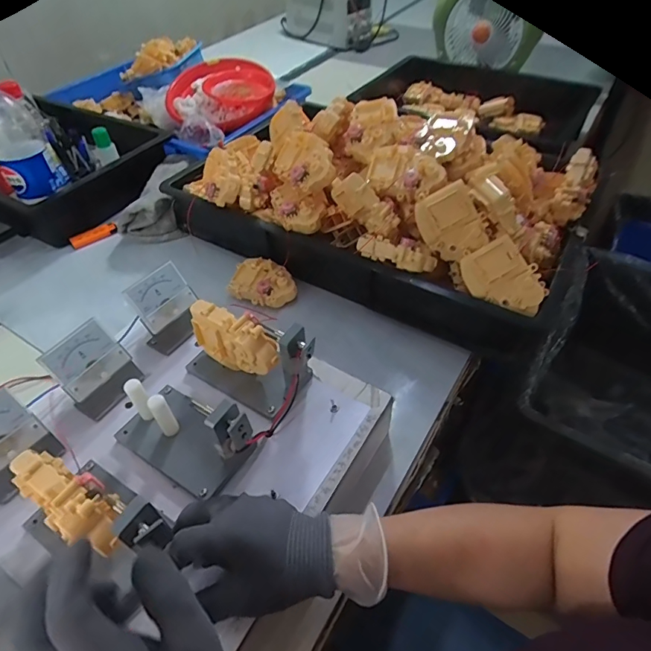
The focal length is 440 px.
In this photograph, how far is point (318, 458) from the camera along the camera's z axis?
403 mm

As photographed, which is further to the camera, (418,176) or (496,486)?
(496,486)

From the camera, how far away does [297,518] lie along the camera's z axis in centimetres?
33.4

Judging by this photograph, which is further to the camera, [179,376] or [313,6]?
[313,6]

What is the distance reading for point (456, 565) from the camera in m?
0.327

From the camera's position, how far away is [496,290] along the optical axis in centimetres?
49.8

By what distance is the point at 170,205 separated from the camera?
74.8 centimetres

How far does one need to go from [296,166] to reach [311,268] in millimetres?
142

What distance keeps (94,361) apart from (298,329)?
0.675ft

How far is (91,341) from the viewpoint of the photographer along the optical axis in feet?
1.411

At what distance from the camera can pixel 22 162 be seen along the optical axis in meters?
0.682

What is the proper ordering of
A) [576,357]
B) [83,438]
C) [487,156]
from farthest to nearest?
[576,357] → [487,156] → [83,438]

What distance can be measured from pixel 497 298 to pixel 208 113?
774 millimetres

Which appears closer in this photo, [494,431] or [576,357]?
[494,431]

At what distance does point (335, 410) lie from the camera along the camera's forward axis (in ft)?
1.426

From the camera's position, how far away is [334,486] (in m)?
0.382

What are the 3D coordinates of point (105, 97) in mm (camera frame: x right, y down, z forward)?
(-576, -596, 1148)

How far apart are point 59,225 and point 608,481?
0.906m

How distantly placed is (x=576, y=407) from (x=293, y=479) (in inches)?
26.15

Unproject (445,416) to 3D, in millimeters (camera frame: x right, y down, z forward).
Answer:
(140, 107, 513)

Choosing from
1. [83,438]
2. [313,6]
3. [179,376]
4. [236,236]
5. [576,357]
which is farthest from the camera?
[313,6]

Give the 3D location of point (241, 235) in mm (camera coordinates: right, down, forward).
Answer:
(-130, -140, 682)

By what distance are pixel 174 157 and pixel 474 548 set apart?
827mm
